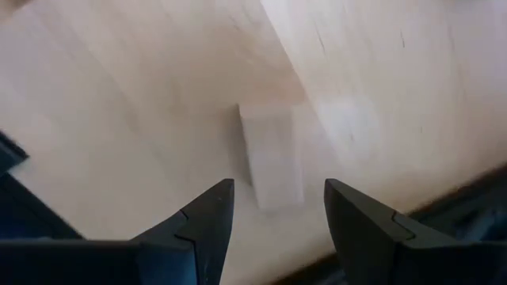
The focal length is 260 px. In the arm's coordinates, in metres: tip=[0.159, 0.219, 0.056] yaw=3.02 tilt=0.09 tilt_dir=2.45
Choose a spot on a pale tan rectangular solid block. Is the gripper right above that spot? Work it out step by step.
Pale tan rectangular solid block: at (268, 118)
Going straight down, the gripper lands at: (263, 132)
Error right in the picture: about 0.004 m
Error up in the picture: about 0.010 m
Picture right, in the arm's axes = (cos(yaw), sin(yaw)) = (cos(3.02), sin(3.02)) = (-0.993, 0.121)
Picture up, in the arm's axes = (-sin(yaw), cos(yaw)) = (-0.121, -0.993)
Move = error right * picture right + error up * picture up = 0.004 * (-0.993, 0.121) + 0.010 * (-0.121, -0.993) = (-0.005, -0.009) m
New position = tip + move = (0.159, 0.219) + (-0.005, -0.009) = (0.154, 0.210) m
Length of the move = sqrt((-0.005)^2 + (-0.009)^2) = 0.010 m
Lined up (within 0.02 m)? 0.010 < 0.02, so yes
